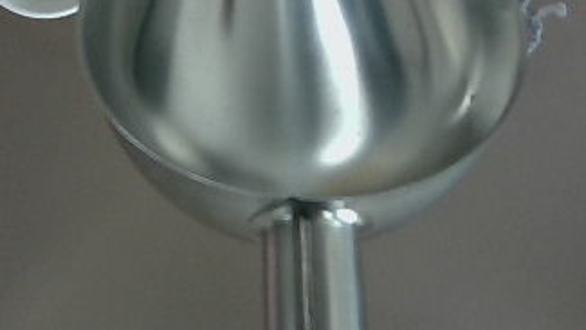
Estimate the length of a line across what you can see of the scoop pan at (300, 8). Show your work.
Physical size ~ 6.4 cm
Edge pixels: (87, 71), (449, 184)
Size in pixels = sqrt((449 - 87)**2 + (184 - 71)**2) = 379 px
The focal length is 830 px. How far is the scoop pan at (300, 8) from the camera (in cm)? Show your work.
Depth = focal length * physical size / size in pixels = 830 * 6.4 / 379 = 14.0 cm
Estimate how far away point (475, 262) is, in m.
0.386
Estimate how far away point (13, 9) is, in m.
0.376
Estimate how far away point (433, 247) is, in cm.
38.6
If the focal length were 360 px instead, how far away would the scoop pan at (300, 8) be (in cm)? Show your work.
Depth = focal length * physical size / size in pixels = 360 * 6.4 / 379 = 6.1 cm
